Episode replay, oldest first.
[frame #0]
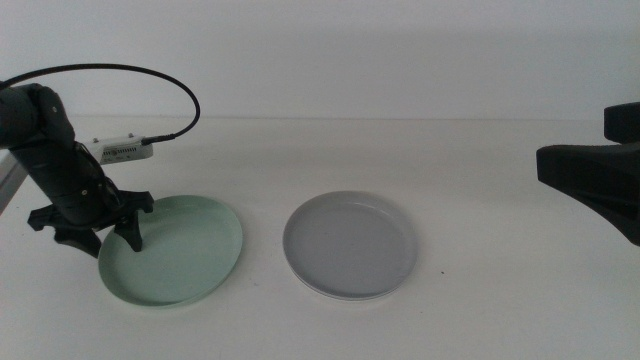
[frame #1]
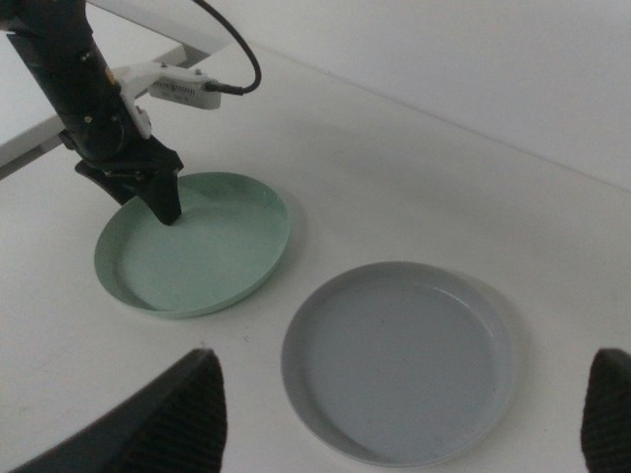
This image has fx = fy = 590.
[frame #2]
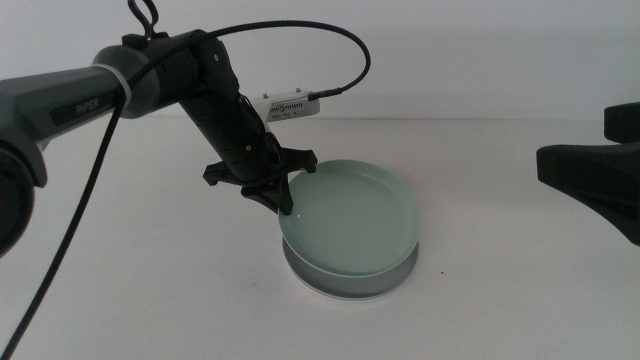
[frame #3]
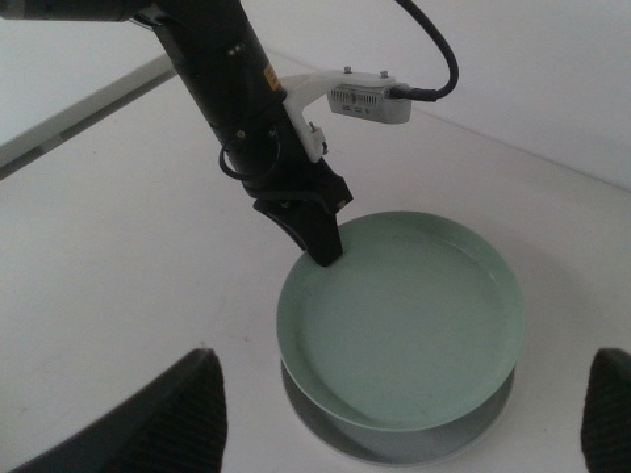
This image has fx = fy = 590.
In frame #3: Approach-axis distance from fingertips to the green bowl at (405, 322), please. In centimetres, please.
31.3 centimetres
